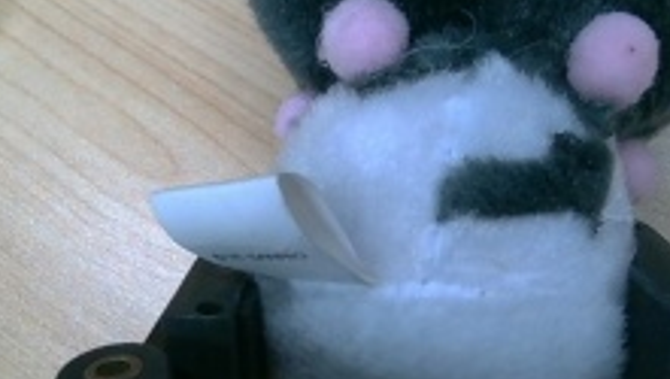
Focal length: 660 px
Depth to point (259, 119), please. The camera is 13.1 cm from point (259, 119).
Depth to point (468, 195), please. The camera is 7.3 cm from point (468, 195).
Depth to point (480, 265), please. The camera is 7.3 cm from point (480, 265).
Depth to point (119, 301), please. The camera is 13.5 cm from point (119, 301).
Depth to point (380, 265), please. The camera is 7.6 cm from point (380, 265).
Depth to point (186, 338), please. The camera is 7.4 cm from point (186, 338).
